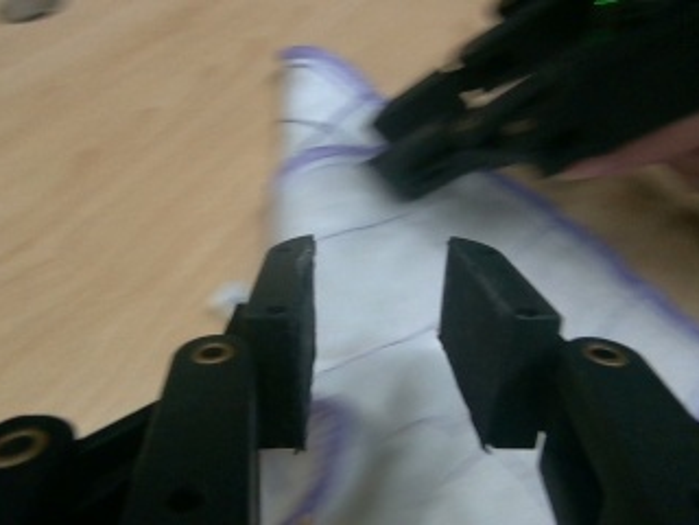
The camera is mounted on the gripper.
Please identify which of the surface at (566,355) and the surface at (385,211) is nearest the camera. Return JSON.
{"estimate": "surface at (566,355)"}
Farther one, the surface at (256,440) or the surface at (527,84)? Return JSON.
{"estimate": "surface at (527,84)"}
Please compute the straight-line distance between the surface at (527,84) and the surface at (566,355). [centimetres] Roughly is fine. Return JSON.
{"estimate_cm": 10}
Which one's further back, the surface at (42,184) or the surface at (232,392)? Return JSON.
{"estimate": "surface at (42,184)"}
Estimate depth: the surface at (269,217). [centimetres] Roughly is fine. Return JSON.
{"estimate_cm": 22}
Give me the direct distance from the surface at (42,184) to the surface at (232,392). [centimetres] Roughly is fine. Return JSON.
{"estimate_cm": 23}
If you measured straight from the surface at (256,440) to the surface at (269,217) with a ruler, what would you get (centimetres)? Roughly is fine. Return JSON.
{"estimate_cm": 17}
